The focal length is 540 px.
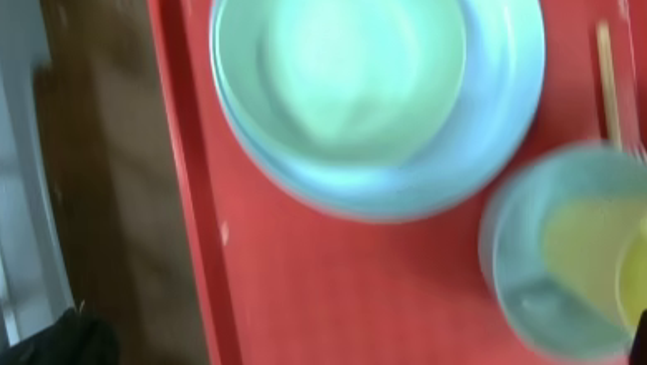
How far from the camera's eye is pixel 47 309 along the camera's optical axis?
24.8 cm

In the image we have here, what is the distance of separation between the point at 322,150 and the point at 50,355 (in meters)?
0.222

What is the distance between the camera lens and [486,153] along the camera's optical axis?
0.304 metres

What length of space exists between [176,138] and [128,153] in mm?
30

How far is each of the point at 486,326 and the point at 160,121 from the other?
0.741 feet

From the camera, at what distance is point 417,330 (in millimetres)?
324

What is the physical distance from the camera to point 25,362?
0.078 metres

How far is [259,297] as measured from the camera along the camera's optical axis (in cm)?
30.9

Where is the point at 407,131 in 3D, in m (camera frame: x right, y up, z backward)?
(0.049, 0.029, -0.308)

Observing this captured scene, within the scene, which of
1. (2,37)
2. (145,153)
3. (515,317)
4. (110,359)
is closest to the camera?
(110,359)

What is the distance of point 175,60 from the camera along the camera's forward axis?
0.290 metres

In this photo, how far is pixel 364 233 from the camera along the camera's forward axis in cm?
31.3

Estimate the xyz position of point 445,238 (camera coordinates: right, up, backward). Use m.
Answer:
(0.073, -0.033, -0.320)

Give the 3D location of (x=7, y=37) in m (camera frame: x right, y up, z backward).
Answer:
(-0.138, 0.064, -0.246)

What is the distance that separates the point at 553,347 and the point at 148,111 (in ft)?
0.883

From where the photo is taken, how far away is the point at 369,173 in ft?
1.005

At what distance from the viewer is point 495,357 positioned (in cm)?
33.2

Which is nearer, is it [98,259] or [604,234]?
[604,234]

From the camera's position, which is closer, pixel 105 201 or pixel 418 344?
pixel 105 201

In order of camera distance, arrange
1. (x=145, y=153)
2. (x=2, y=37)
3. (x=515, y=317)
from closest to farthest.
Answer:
(x=2, y=37) < (x=145, y=153) < (x=515, y=317)

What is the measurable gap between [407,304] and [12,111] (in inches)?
8.83

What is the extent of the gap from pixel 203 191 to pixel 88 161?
60mm

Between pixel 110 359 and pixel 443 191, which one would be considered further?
pixel 443 191
